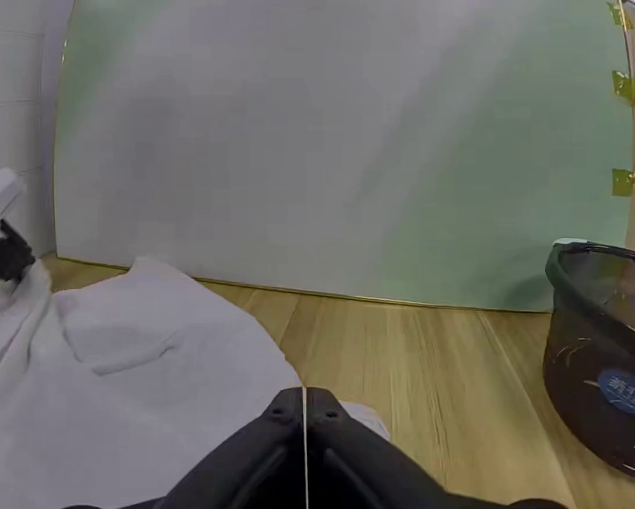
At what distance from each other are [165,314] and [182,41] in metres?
0.451

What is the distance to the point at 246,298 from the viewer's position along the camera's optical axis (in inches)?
20.26

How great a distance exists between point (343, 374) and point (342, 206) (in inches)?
9.94

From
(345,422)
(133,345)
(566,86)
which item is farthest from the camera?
(566,86)

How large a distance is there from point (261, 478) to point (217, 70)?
55.9cm

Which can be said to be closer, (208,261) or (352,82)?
(352,82)

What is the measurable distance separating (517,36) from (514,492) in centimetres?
62.2

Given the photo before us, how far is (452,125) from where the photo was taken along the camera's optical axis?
1.506 ft

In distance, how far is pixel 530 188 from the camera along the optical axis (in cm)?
46.5

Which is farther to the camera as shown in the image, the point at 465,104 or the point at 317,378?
the point at 465,104

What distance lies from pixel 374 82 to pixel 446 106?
11.6 centimetres

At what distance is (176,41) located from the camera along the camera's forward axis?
46.4 centimetres

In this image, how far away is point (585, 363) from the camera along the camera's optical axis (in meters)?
0.242

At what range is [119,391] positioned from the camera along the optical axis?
287 mm

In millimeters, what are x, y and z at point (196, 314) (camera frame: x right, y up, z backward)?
(-167, -83, -436)

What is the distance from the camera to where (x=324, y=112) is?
0.474 metres

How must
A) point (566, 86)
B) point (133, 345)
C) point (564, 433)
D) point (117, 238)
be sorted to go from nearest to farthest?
point (564, 433), point (133, 345), point (566, 86), point (117, 238)

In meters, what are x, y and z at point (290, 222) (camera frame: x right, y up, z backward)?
(-0.043, 0.050, -0.519)

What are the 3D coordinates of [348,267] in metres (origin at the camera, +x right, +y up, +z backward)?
(0.049, -0.020, -0.525)

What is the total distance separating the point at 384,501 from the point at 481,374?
1.243 feet

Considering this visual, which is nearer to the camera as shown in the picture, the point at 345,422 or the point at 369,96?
the point at 345,422

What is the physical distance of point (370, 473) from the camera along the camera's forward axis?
0.062 m

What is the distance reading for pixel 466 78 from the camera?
0.439 meters
